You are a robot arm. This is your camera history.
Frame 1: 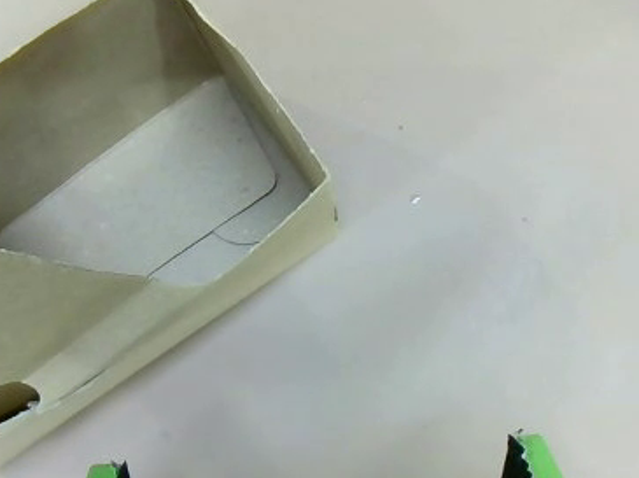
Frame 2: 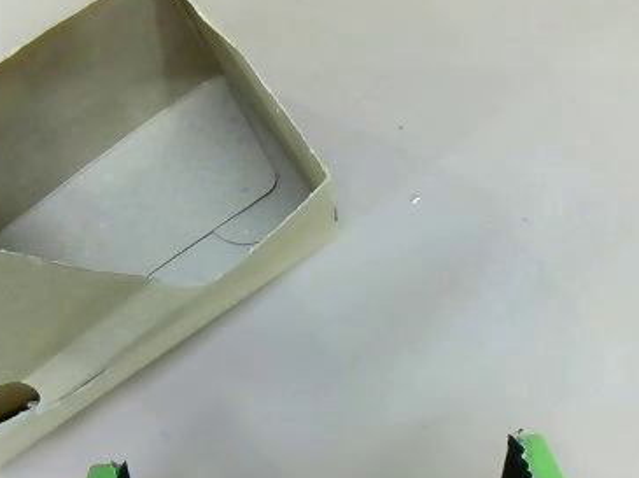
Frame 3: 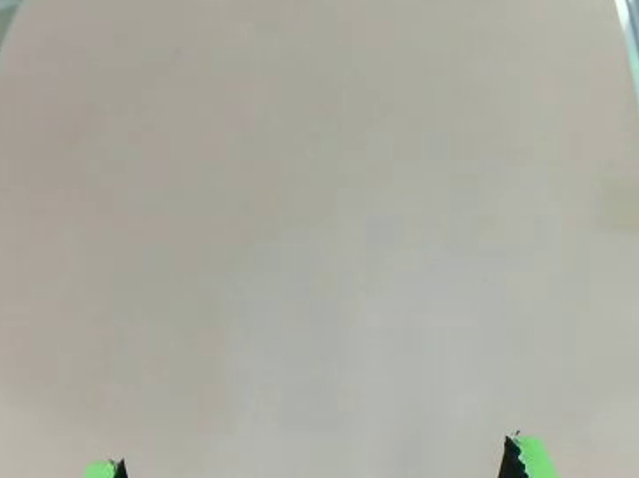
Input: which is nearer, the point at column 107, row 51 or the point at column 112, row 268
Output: Going with the point at column 112, row 268.
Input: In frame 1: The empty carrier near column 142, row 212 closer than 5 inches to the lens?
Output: No
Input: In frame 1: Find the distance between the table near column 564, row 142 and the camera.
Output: Looks like 9.6 inches.
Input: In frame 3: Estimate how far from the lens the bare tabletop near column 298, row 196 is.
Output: It's roughly 19.1 inches from the lens.
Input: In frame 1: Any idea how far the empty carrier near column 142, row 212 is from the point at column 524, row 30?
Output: About 7.0 inches apart.
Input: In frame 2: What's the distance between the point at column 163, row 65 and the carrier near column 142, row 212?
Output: It comes to 2.4 inches.
